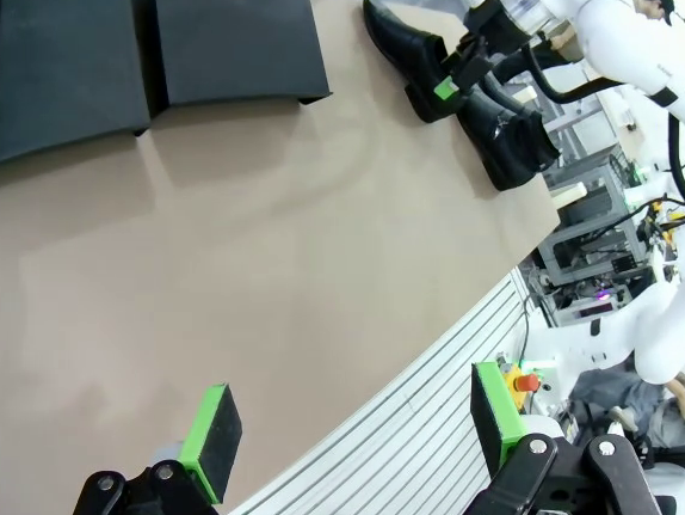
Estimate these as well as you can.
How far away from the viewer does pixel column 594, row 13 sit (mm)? 424
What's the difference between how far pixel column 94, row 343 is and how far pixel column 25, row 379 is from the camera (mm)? 49
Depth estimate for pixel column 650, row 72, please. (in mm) 422
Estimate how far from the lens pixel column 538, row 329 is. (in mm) 966
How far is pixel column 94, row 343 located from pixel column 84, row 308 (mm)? 33
